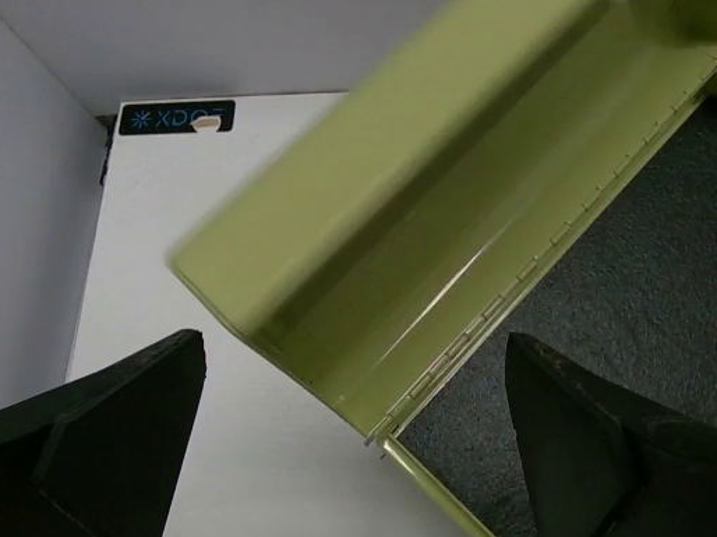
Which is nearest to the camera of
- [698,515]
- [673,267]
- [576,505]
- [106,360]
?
[698,515]

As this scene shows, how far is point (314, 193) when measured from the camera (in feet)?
0.536

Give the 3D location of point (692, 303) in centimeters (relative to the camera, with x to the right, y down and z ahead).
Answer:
(16.8, 1.8, 26.8)

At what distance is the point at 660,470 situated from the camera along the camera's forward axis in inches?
2.63

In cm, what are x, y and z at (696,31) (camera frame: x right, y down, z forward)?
(18.1, -12.7, 28.8)

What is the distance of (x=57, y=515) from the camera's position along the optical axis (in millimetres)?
81

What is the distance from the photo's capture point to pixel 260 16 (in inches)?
17.03

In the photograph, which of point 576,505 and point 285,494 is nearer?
point 576,505

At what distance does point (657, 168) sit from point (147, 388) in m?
0.291

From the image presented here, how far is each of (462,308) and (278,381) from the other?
20.9 cm

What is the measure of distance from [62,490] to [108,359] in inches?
15.73

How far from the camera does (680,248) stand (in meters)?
0.279

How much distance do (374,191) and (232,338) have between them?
0.309 meters

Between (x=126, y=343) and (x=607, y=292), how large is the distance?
0.365 meters

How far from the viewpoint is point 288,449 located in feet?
1.333

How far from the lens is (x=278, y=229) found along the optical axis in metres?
0.159

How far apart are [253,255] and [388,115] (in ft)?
0.203

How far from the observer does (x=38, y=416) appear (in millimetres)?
87

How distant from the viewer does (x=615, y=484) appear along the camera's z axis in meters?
0.079

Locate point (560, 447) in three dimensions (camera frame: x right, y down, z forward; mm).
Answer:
(39, 34, 103)

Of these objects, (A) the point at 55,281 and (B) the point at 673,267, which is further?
(A) the point at 55,281

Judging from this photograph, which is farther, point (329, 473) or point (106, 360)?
point (106, 360)

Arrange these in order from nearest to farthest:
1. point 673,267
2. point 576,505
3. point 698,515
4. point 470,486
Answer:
point 698,515, point 576,505, point 470,486, point 673,267
